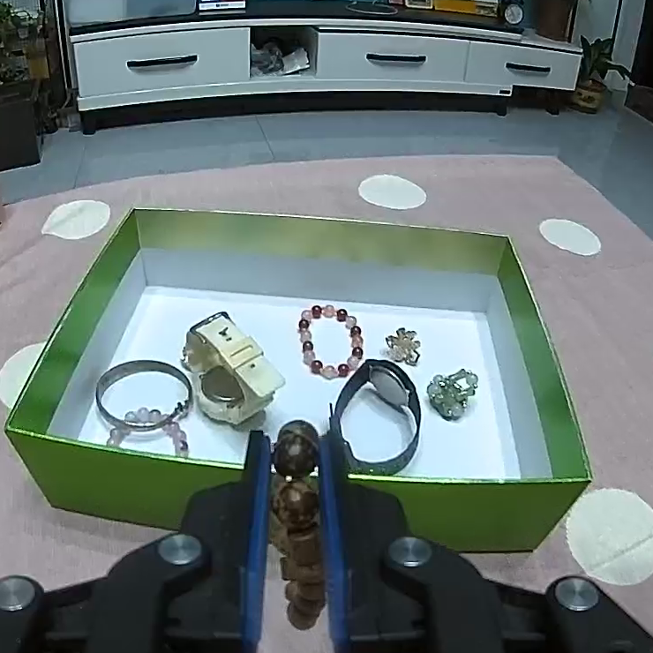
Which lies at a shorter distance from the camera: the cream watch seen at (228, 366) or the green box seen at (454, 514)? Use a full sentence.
Checking the cream watch seen at (228, 366) against the green box seen at (454, 514), the one with less depth is the green box.

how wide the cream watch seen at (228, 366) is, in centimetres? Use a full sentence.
The estimated width of the cream watch seen at (228, 366) is 6.2 centimetres.

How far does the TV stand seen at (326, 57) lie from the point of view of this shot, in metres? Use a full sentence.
The z-distance from the camera to the TV stand seen at (326, 57) is 1.768 metres.

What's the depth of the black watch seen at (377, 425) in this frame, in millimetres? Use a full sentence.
The camera sees the black watch seen at (377, 425) at a depth of 325 millimetres.

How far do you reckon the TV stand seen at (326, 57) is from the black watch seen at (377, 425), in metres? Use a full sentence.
The Euclidean distance from the TV stand seen at (326, 57) to the black watch seen at (377, 425) measures 1.730 metres.

